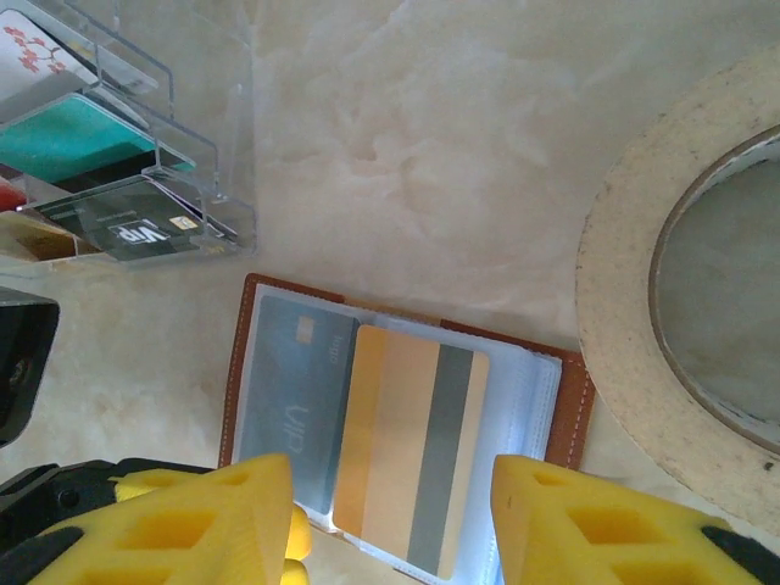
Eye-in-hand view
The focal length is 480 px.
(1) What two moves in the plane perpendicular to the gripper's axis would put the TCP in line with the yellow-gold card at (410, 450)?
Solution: Move 0.7 cm right and 5.7 cm down.
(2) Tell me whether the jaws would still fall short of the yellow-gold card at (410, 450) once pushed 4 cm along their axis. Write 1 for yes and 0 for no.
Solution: 1
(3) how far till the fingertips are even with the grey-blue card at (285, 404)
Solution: About 10.0 cm, forward only.
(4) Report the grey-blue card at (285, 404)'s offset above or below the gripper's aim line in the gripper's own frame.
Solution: You'd move 6.1 cm down.
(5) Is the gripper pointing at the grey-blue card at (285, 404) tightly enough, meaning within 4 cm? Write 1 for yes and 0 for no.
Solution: 0
